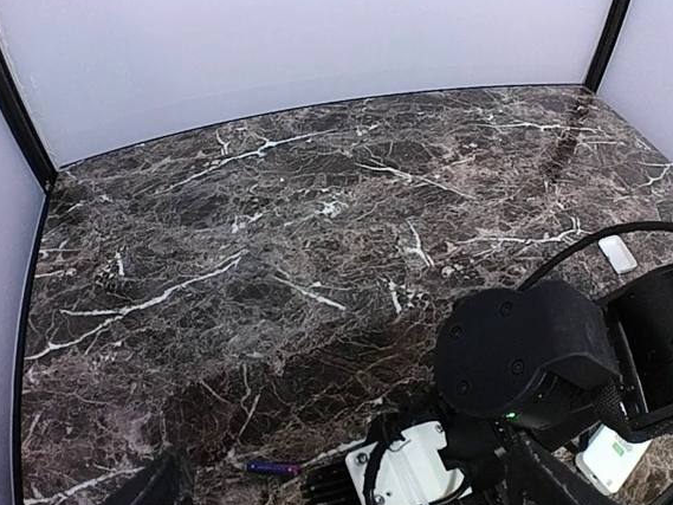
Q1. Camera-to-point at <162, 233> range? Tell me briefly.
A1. The camera depth at the point at <162, 233> is 46.8 cm.

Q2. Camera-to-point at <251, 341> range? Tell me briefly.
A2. The camera depth at the point at <251, 341> is 38.2 cm.

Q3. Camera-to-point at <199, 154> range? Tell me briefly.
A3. The camera depth at the point at <199, 154> is 56.7 cm.

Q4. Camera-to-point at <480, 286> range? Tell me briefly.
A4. The camera depth at the point at <480, 286> is 42.4 cm.

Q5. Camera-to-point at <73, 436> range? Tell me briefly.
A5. The camera depth at the point at <73, 436> is 30.6 cm.

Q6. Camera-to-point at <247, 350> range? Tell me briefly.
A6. The camera depth at the point at <247, 350> is 37.5 cm.

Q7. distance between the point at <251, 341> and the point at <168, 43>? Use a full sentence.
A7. The actual distance between the point at <251, 341> and the point at <168, 43> is close to 44.9 cm.

